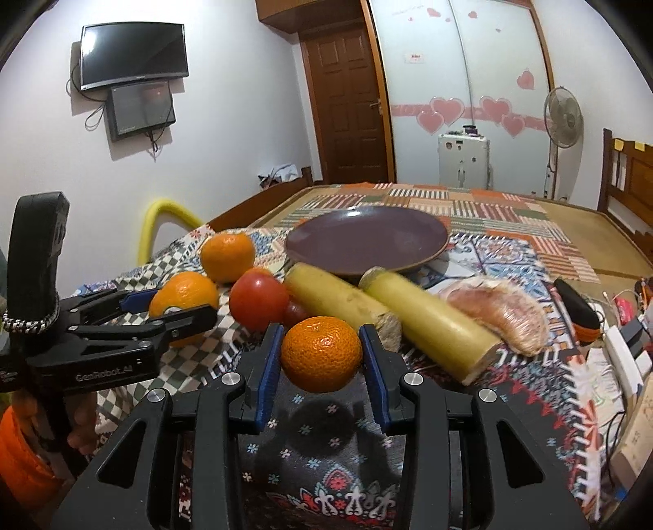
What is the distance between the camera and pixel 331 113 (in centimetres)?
245.6

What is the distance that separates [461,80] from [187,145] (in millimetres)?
2085

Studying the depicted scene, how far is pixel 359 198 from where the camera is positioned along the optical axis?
3.728ft

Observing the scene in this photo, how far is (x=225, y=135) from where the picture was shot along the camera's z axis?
5.155ft

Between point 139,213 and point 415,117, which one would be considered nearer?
point 139,213

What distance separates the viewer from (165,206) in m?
1.202

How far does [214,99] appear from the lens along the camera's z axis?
138.9 centimetres

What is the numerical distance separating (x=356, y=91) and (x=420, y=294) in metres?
2.832

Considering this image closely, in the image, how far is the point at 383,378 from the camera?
0.248 ft

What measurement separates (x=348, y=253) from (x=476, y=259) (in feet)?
0.497

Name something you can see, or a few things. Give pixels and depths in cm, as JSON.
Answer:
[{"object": "empty purple plate", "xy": [366, 238], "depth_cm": 31.4}]

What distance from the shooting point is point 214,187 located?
61.87 inches

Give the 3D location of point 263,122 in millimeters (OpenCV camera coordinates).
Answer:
(-491, -1318, 1939)

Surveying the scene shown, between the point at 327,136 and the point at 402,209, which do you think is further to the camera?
the point at 327,136

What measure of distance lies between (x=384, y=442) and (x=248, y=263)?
0.233m

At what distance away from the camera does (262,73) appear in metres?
1.781

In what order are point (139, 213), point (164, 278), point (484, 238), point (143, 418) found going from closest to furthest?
point (143, 418) < point (484, 238) < point (164, 278) < point (139, 213)

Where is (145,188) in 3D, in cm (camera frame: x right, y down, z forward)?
(-94.0, -44.8, 108.9)
